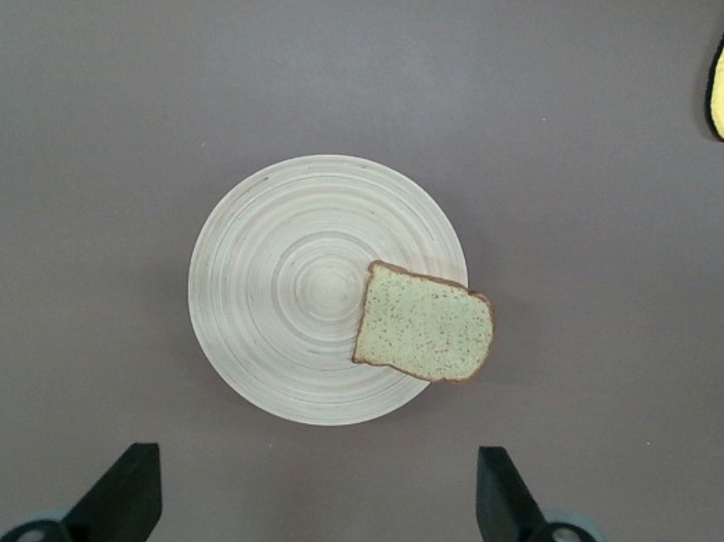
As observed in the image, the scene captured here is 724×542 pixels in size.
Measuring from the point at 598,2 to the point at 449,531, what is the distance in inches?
25.09

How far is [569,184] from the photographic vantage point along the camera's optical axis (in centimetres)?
59.4

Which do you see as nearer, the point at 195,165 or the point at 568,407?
the point at 195,165

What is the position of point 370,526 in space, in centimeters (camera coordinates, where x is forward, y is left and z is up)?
(67.3, -1.0, -31.7)

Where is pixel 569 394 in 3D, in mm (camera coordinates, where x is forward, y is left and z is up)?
(644, -247, -147)

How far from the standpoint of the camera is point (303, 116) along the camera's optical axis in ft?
1.883

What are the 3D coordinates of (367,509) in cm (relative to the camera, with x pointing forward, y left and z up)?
(66.9, -0.7, -29.4)

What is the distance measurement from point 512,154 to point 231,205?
30.9 centimetres

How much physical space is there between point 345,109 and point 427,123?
90mm

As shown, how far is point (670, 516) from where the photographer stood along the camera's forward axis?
680 mm

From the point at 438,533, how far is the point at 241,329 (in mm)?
357

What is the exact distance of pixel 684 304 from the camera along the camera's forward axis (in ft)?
2.050

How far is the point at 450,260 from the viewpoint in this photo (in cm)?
57.6

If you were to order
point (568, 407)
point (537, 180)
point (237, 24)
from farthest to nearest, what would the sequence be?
1. point (568, 407)
2. point (537, 180)
3. point (237, 24)

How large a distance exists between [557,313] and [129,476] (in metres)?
0.569

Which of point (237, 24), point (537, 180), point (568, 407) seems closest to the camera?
point (237, 24)

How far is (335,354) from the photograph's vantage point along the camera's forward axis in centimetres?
61.5

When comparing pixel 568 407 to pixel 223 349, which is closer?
pixel 223 349

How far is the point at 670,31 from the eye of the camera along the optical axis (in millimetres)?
563

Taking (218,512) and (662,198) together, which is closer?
(662,198)

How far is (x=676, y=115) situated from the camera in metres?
0.581

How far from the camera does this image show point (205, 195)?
23.21 inches

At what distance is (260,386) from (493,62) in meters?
0.434
